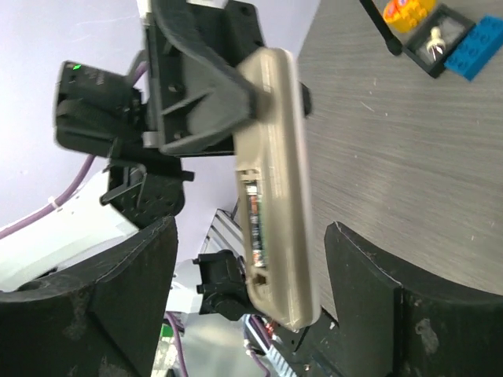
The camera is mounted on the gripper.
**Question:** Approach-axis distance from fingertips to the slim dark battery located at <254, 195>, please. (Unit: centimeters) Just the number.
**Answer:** 1.9

